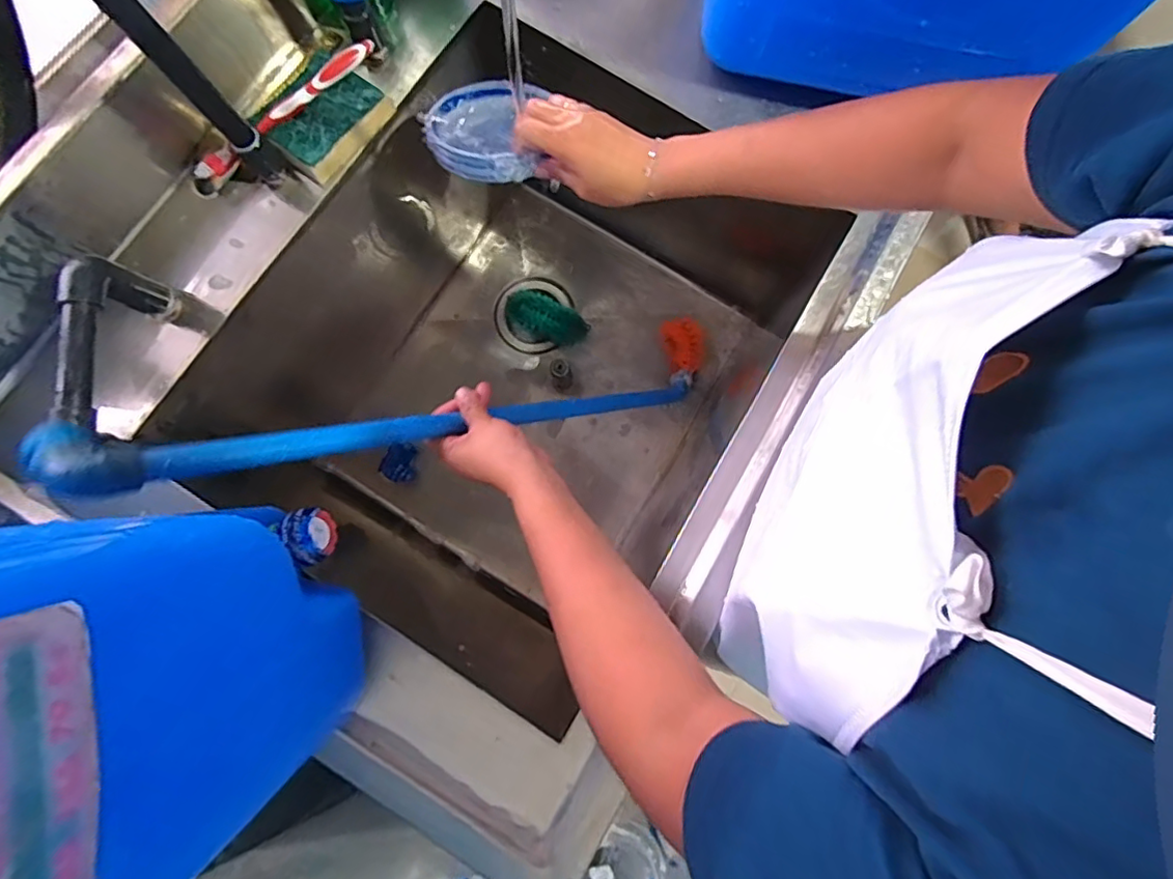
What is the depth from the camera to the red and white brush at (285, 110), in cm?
51.8
